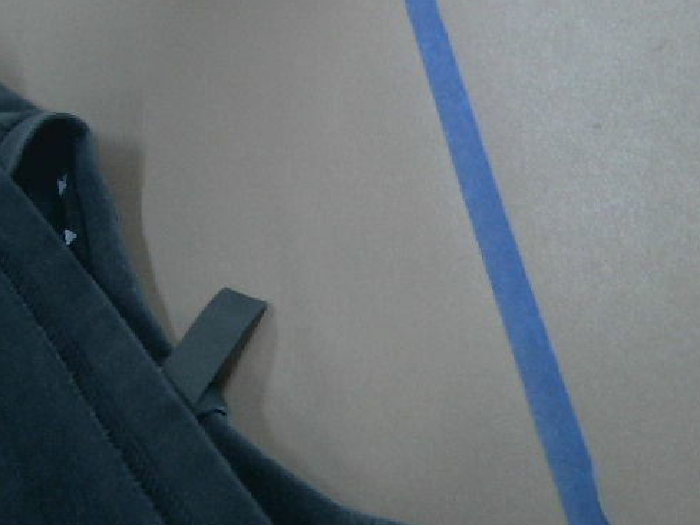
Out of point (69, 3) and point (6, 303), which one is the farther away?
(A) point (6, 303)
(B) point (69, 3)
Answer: B
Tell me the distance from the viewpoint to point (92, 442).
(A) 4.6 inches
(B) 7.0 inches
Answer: B
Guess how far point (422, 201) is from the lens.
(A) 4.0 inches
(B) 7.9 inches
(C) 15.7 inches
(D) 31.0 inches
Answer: B
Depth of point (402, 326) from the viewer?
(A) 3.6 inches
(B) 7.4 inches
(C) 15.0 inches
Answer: B
